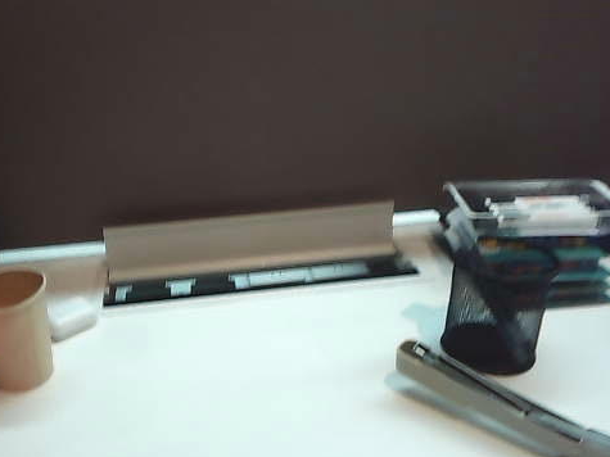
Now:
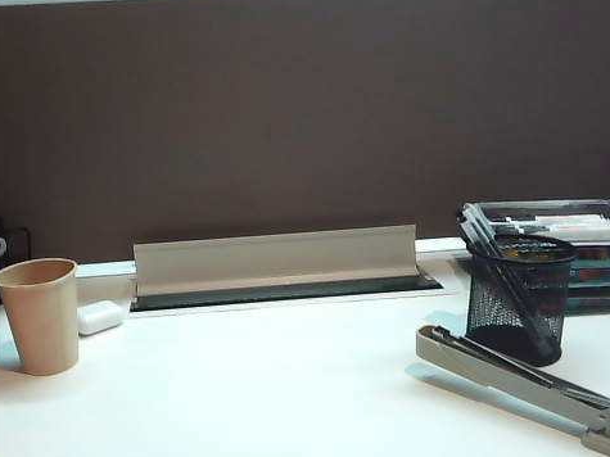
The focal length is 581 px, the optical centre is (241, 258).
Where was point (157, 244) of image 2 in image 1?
[127, 228]
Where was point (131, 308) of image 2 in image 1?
[104, 302]
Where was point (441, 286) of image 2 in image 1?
[418, 271]
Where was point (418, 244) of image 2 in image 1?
[395, 218]
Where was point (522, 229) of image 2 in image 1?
[501, 218]
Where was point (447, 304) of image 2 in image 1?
[424, 295]
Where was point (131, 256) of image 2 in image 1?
[101, 237]
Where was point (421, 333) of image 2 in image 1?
[402, 349]
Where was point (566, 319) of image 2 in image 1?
[541, 313]
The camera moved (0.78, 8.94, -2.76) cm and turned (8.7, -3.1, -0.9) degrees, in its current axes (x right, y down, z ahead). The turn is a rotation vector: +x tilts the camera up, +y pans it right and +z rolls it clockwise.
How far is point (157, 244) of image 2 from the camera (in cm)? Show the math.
In image 1: (127, 228)
Lens distortion: small
With the camera's turn undone = (127, 228) rotated by (-8.7, 3.1, 0.9) degrees = (159, 315)
Disparity in y = 315 − 244 = 71 px
Pixels from centre = 315 − 258 = 57 px
Depth = (focal length × move down − pixels from centre × move ahead) / disparity = (581 × 8.94 − 57 × (-2.76)) / 71 = (5194.14 − (-157.32)) / 71 = 5351.46 / 71 = 75.4 cm
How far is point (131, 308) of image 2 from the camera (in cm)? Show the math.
In image 1: (104, 302)
Lens distortion: small
With the camera's turn undone = (104, 302) rotated by (-8.7, 3.1, 0.9) degrees = (133, 389)
Disparity in y = 389 − 308 = 81 px
Pixels from centre = 389 − 258 = 131 px
Depth = (focal length × move down − pixels from centre × move ahead) / disparity = (581 × 8.94 − 131 × (-2.76)) / 81 = (5194.14 − (-361.56)) / 81 = 5555.7 / 81 = 68.6 cm
